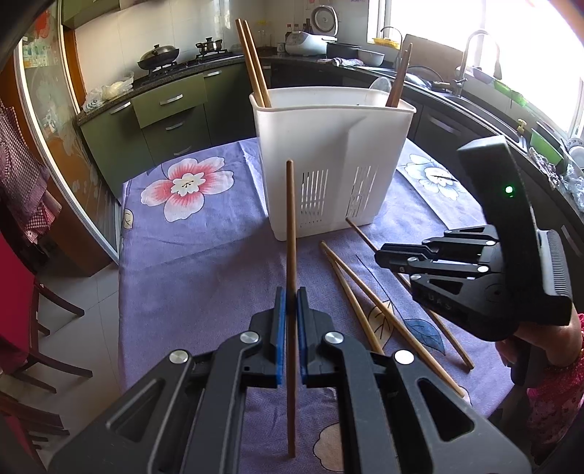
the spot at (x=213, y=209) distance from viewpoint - 30.2 cm
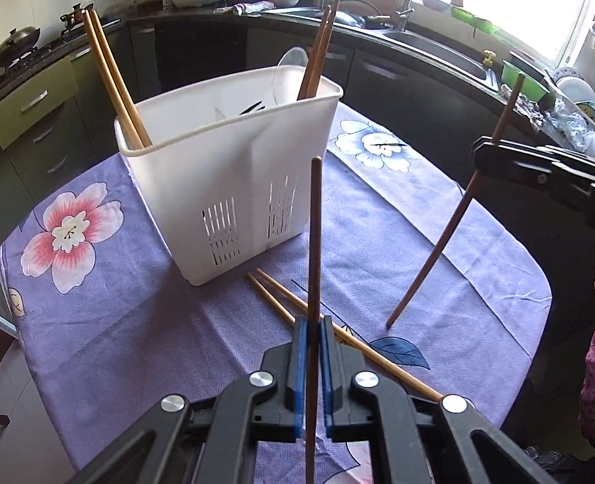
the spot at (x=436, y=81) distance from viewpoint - 57.3 cm
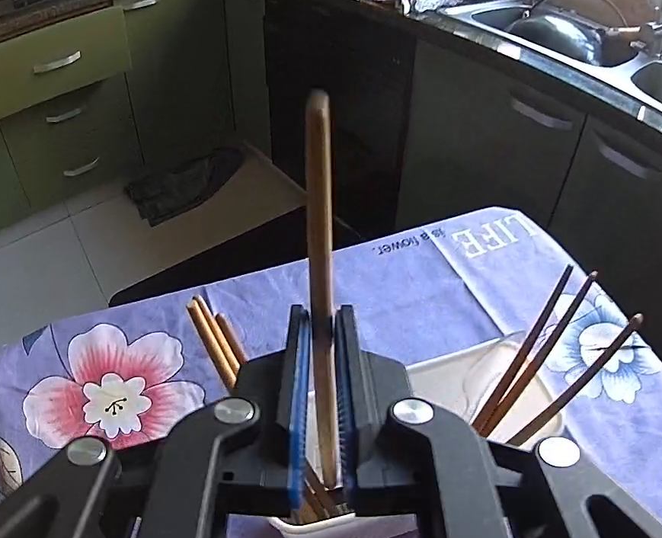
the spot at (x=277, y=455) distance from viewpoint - 7.9 cm
